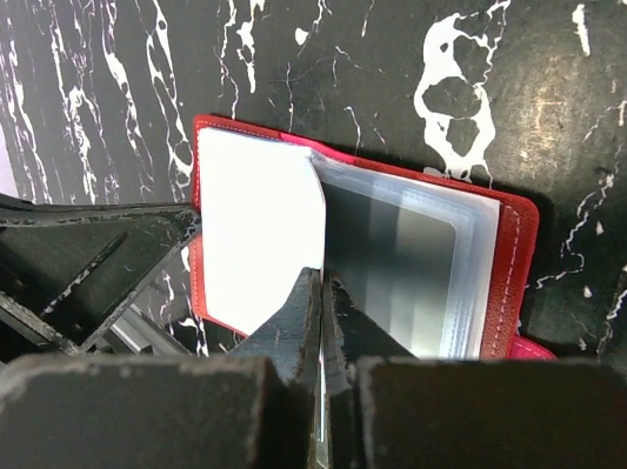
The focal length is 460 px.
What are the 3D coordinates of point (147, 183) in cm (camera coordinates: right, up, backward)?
(-10.0, 3.1, -28.1)

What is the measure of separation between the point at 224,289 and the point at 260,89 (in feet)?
0.317

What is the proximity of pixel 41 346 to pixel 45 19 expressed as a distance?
248 millimetres

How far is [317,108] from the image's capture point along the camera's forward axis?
6.41 inches

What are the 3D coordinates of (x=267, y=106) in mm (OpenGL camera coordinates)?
(-18, 51, -181)

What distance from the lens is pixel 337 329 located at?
94 mm

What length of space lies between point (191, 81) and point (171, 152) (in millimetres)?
47

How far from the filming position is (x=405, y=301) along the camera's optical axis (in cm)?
14.9

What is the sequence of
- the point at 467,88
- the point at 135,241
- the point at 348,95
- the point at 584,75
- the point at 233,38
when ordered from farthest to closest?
1. the point at 135,241
2. the point at 233,38
3. the point at 348,95
4. the point at 467,88
5. the point at 584,75

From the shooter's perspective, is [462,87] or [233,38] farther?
[233,38]

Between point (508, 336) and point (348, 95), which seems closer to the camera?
point (508, 336)

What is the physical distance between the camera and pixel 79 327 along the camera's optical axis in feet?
0.691

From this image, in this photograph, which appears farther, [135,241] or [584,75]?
[135,241]

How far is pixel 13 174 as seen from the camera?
53.4cm

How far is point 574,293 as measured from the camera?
4.58 inches

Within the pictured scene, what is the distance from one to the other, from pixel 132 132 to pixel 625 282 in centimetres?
25.9

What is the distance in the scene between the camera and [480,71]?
11.7 centimetres

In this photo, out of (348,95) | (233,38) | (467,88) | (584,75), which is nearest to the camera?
(584,75)

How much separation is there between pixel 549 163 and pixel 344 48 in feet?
0.242

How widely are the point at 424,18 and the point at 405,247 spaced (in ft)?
0.217

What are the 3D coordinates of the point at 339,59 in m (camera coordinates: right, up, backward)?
(0.008, 0.058, -0.149)

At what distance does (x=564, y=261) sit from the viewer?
4.57 inches

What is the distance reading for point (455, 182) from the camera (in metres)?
0.131
